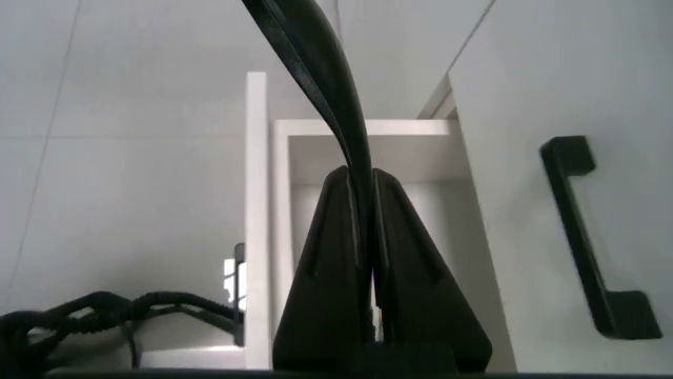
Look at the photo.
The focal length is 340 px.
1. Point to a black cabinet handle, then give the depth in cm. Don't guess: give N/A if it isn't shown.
(589, 247), 17cm
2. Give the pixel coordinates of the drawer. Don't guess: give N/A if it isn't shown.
(267, 200)
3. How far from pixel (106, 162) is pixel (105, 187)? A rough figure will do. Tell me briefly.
About 7cm, straight-line.
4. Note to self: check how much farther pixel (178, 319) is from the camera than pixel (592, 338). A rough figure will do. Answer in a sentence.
That's about 34cm.
